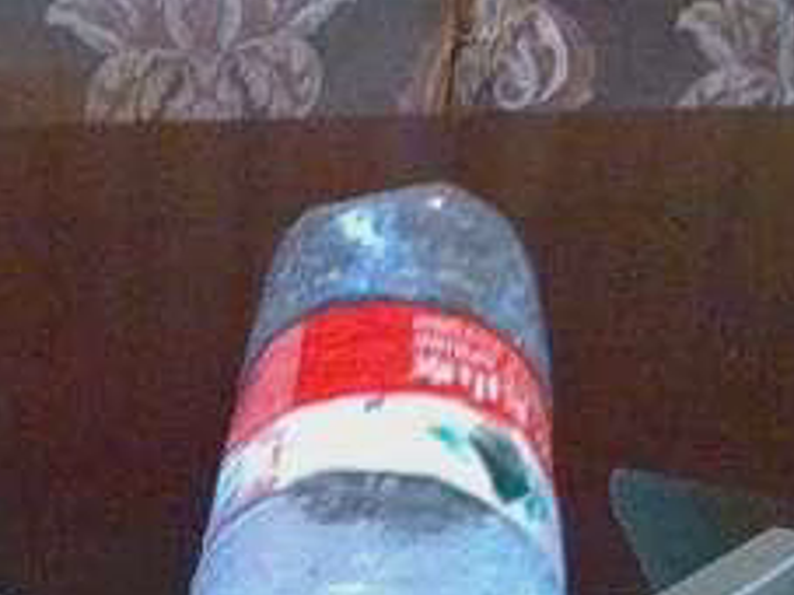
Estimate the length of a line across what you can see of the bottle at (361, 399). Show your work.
Physical size ≈ 6.0 cm
Edges: (236, 399), (547, 399)
Size in pixels = 547 − 236 = 311 px
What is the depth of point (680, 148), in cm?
48.0
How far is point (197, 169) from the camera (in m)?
0.453
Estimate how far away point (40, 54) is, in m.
1.360
